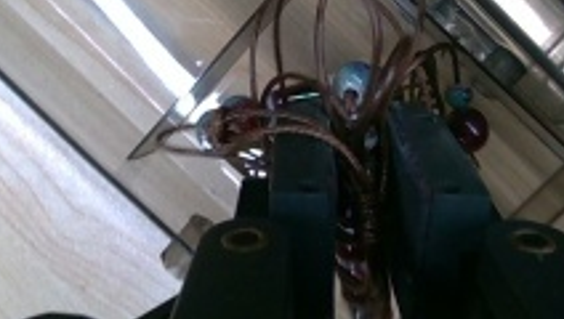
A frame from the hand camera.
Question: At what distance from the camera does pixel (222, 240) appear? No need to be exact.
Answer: Close to 74 millimetres.

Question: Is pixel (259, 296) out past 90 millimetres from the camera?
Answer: no

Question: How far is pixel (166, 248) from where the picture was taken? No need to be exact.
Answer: It's about 171 millimetres away.

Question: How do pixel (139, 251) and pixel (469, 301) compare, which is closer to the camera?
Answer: The nearer one is pixel (469, 301).

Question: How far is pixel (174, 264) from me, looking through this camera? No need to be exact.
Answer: Looks like 173 millimetres.

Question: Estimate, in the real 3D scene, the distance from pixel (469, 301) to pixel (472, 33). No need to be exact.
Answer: Estimated: 104 millimetres.

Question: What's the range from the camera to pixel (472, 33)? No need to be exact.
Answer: The camera is 160 millimetres from pixel (472, 33).

